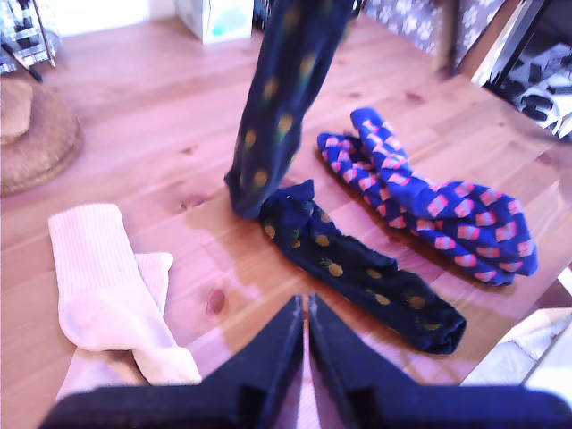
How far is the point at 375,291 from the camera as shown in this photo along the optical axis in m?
0.41

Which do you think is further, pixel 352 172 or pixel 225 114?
pixel 225 114

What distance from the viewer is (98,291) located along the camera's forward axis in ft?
1.19

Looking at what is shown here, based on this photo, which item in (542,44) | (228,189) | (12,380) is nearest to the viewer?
(12,380)

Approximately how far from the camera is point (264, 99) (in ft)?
1.15

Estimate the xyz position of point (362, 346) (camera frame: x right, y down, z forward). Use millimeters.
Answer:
(16, 30, 95)

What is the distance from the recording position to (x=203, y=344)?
1.215 ft

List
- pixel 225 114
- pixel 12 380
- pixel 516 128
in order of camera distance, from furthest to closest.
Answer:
pixel 516 128 → pixel 225 114 → pixel 12 380

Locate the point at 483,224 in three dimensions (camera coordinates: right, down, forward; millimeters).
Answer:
(209, 6, 444)

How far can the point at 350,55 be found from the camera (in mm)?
762

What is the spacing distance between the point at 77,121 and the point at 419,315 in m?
0.46

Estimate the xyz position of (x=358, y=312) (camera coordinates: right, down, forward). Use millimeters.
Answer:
(69, 95, 416)

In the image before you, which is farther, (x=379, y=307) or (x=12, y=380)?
(x=379, y=307)

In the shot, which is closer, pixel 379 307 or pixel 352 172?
pixel 379 307

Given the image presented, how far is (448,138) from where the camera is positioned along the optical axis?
0.64 m

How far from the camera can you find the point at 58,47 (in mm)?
612

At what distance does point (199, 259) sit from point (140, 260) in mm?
58

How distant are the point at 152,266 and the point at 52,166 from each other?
0.595ft

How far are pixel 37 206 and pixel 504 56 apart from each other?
103.4cm

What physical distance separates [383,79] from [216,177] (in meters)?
0.39

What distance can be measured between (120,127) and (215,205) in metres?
0.18

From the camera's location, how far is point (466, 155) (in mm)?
617

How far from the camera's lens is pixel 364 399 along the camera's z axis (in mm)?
63
